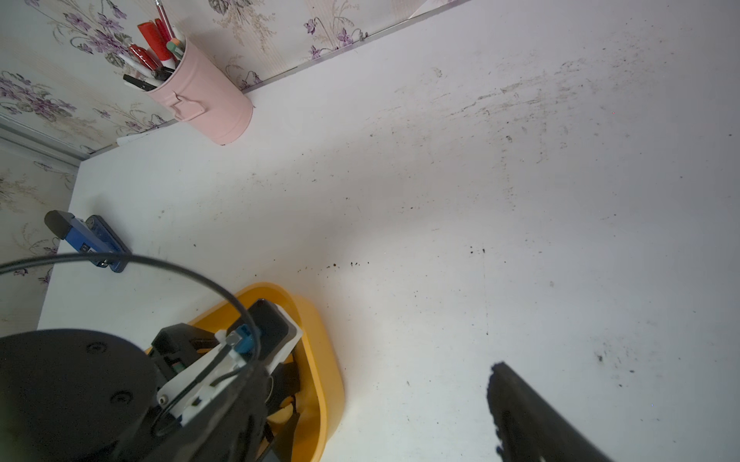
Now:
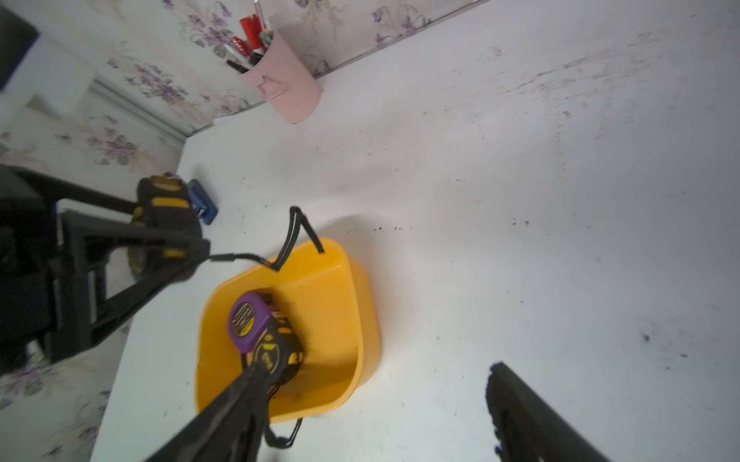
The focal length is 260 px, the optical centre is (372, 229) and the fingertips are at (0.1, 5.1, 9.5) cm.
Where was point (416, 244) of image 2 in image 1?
[375, 280]
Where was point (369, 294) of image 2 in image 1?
[327, 344]
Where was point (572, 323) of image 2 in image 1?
[536, 351]
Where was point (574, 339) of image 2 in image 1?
[538, 367]
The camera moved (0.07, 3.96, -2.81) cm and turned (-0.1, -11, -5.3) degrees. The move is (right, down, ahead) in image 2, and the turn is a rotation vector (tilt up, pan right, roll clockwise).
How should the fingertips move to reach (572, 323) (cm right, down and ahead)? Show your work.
Same point in image 1: (536, 351)
Lens distortion: small
Corrected for the turn = (536, 351) rotated by (0.1, 11, 5.3) degrees = (601, 389)
Parallax in y = 389 - 323 = 66 px
Pixels from centre = 389 - 229 = 160 px
Depth = (focal length * move down - pixels from centre * move ahead) / parallax = (260 * 3.96 - 160 * (-2.81)) / 66 = (1029.6 - (-449.6)) / 66 = 1479.2 / 66 = 22.4 cm
Right of the camera: about 17.3 cm
Down from the camera: about 7.6 cm
From the fingertips = (right, down, depth) - fingertips = (17.3, 7.6, 22.4) - (0.1, 5.1, 9.5) = (17.2, 2.5, 12.9) cm
Between the fingers? no
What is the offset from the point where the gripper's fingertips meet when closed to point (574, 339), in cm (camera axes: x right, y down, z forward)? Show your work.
Same point in image 1: (538, 367)
Lens distortion: small
Corrected for the turn = (538, 367) rotated by (0.1, 11, 5.3) degrees = (602, 408)
Parallax in y = 408 - 339 = 69 px
Pixels from centre = 408 - 229 = 179 px
Depth = (focal length * move down - pixels from centre * move ahead) / parallax = (260 * 3.96 - 179 * (-2.81)) / 69 = (1029.6 - (-502.99)) / 69 = 1532.59 / 69 = 22.2 cm
Right of the camera: about 17.3 cm
Down from the camera: about 8.8 cm
From the fingertips = (right, down, depth) - fingertips = (17.3, 8.8, 22.2) - (0.1, 5.1, 9.5) = (17.2, 3.7, 12.7) cm
Between the fingers? no
